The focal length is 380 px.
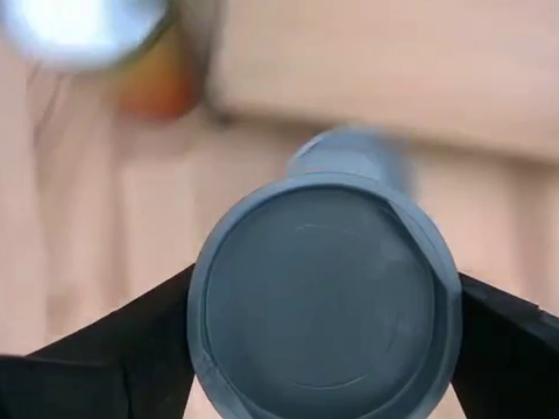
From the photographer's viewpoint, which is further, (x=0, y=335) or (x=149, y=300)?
(x=0, y=335)

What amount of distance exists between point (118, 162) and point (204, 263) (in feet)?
0.55

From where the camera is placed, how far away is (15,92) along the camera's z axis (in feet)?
0.74

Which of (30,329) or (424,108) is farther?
(30,329)

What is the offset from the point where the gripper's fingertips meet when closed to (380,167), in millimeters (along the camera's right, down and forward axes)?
(40, -41, 83)

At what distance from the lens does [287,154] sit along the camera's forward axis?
23.8cm

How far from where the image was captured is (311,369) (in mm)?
92

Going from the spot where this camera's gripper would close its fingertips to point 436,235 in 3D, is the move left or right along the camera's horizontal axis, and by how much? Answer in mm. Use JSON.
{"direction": "right", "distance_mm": 26}

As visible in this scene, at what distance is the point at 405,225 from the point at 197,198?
16.5 centimetres

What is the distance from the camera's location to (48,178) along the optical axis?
0.23 metres

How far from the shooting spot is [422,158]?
0.800ft

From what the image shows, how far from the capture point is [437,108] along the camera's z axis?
20.2 cm

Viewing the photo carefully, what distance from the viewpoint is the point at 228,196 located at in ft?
0.77

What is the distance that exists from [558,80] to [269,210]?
0.683 feet

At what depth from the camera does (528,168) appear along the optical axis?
0.25 m

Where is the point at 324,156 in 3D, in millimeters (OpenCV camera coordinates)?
(23, -27, 191)

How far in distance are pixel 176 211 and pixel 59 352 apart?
0.585 feet

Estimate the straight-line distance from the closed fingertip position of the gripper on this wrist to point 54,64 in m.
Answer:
0.12

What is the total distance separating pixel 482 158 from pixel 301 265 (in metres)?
0.21

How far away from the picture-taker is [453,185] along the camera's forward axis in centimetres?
24.5

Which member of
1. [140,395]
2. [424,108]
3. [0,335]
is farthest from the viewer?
[0,335]

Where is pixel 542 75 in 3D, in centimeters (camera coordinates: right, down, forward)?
(14.8, -7.6, 20.7)

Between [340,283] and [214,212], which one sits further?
[214,212]

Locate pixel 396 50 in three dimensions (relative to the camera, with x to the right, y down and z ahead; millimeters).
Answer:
(63, -86, 201)

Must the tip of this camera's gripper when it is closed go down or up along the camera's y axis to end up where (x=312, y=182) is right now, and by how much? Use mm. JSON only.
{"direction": "up", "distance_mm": 26}

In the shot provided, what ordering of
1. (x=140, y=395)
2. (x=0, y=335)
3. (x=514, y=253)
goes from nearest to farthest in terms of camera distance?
(x=140, y=395)
(x=0, y=335)
(x=514, y=253)

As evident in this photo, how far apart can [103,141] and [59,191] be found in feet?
0.13
